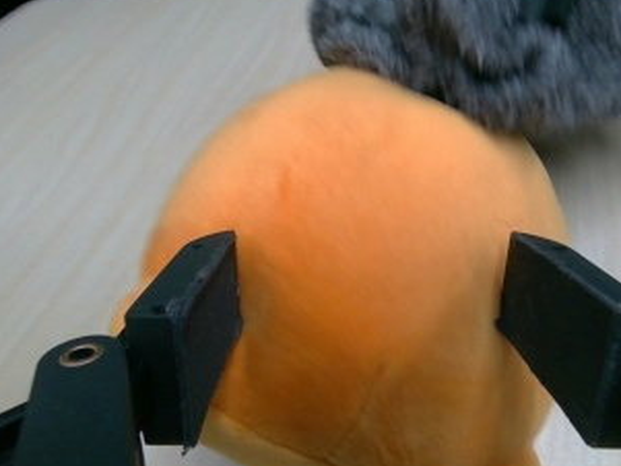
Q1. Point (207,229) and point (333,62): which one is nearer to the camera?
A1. point (207,229)

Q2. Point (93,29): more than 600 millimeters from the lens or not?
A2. nope

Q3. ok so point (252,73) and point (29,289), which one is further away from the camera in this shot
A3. point (252,73)

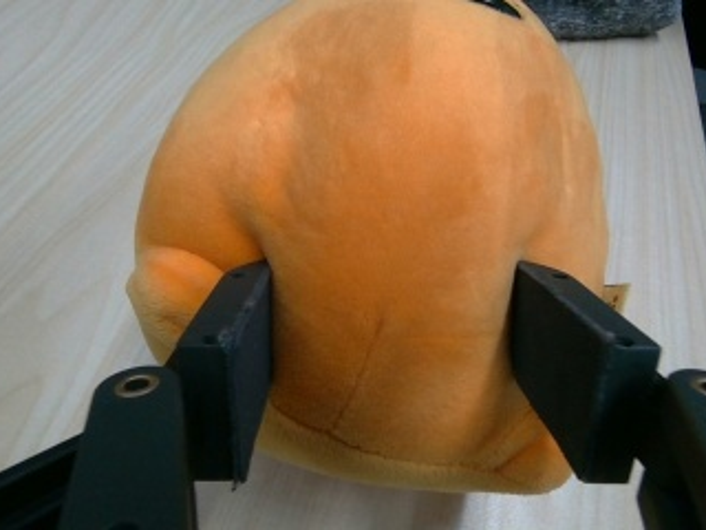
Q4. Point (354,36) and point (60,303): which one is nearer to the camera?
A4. point (354,36)

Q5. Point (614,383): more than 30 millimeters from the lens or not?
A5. yep

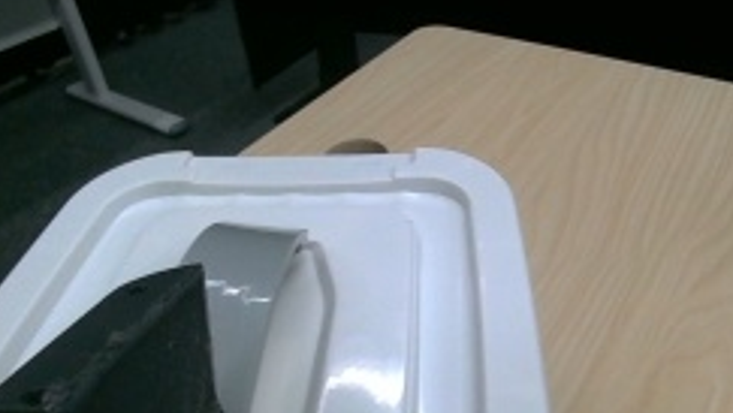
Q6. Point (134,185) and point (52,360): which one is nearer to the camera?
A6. point (52,360)

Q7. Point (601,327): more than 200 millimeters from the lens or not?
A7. yep

